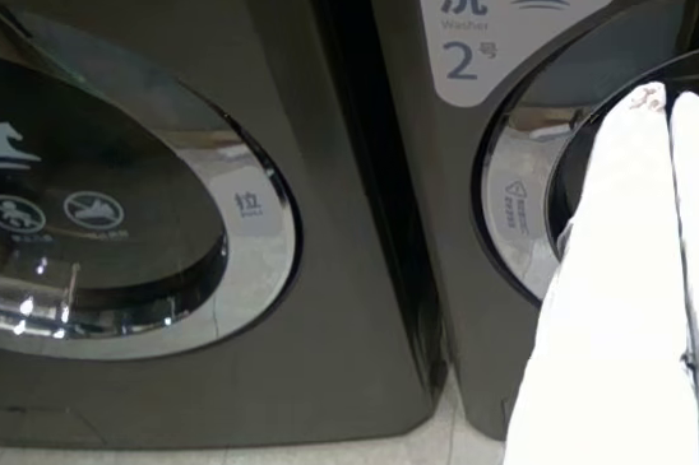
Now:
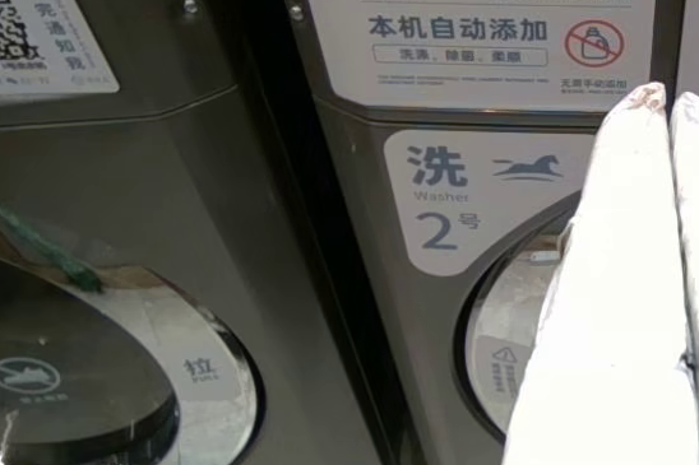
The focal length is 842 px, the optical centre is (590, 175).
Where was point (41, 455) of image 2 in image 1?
[103, 299]
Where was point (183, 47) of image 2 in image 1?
out of view
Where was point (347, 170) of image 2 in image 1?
[383, 3]
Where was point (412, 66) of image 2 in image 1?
out of view
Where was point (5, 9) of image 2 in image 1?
out of view
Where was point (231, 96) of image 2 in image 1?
out of view
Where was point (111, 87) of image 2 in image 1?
out of view
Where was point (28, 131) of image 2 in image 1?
out of view
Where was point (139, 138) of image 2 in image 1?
out of view
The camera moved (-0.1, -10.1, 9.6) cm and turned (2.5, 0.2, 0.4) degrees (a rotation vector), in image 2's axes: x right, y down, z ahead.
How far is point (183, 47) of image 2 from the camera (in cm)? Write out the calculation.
Match in image 1: out of view, so can't triangulate
Depth by eye ≈ 50.0 cm
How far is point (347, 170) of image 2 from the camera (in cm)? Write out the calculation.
Match in image 1: (383, 3)
Lens distortion: small
With the camera's turn undone = (383, 3) rotated by (-2.5, -0.2, -0.4) degrees = (380, 42)
Parallax in y = 42 − 170 = -128 px
Pixels from centre = 42 − 175 = -133 px
Depth = (focal length × move down − pixels from centre × move ahead) ÷ parallax = (842 × (-10.1) − (-133) × 9.6) ÷ (-128) = (-8504.2 − (-1276.8)) ÷ (-128) = -7227.4 ÷ (-128) = 56.5 cm
